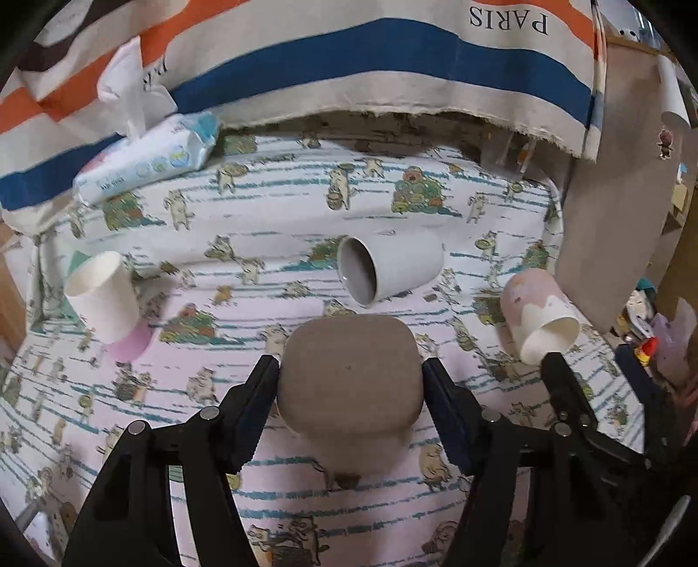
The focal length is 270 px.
* **pixel x=176, y=175 z-depth:** 24.7 cm
* **camera-to-pixel x=217, y=95 distance:** 25.1 cm
* **pixel x=365, y=275 camera distance:** 34.4 cm
* **depth reading for pixel x=398, y=254:** 28.3 cm
* **depth at pixel x=235, y=428:** 6.7 cm
* **depth to pixel x=176, y=213:** 26.6 cm
* **pixel x=307, y=281 depth:** 34.5 cm
